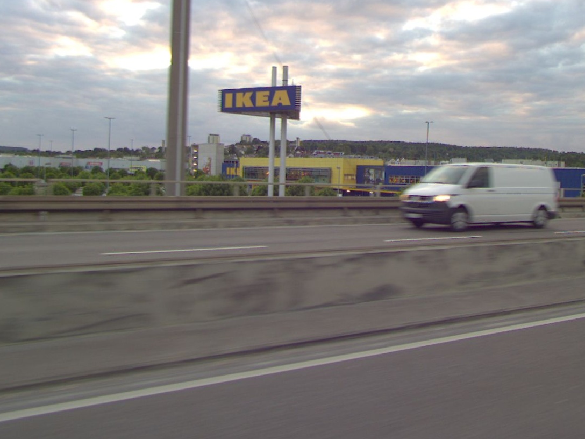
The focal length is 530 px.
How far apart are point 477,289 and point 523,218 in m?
9.66

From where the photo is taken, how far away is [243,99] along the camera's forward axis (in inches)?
2859

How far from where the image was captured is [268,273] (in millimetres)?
5534

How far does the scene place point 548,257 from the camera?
7571 mm

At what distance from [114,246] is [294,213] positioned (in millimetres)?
6939

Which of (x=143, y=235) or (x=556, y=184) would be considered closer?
(x=143, y=235)

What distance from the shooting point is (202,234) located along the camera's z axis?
1247cm

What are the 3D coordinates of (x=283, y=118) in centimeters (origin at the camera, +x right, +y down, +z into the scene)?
(-127, -1326, 7182)

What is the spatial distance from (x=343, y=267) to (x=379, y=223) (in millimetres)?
10719

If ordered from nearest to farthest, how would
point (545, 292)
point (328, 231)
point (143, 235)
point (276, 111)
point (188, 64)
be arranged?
point (545, 292) < point (143, 235) < point (328, 231) < point (188, 64) < point (276, 111)

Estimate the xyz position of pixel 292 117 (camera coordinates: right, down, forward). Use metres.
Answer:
(0.10, -14.72, 78.81)

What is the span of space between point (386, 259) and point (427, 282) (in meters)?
0.70

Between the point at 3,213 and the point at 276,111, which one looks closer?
the point at 3,213

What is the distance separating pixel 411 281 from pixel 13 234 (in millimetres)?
9361

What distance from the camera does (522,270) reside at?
7.27 meters

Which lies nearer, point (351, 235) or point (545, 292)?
point (545, 292)

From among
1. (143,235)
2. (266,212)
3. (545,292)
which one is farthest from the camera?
(266,212)

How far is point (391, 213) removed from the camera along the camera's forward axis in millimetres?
17870

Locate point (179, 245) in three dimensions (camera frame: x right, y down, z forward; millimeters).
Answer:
(-2165, 464, 10474)

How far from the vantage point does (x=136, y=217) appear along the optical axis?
1415 cm

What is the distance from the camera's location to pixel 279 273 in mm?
5633

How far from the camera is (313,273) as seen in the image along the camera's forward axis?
5.79m

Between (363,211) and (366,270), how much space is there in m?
11.4
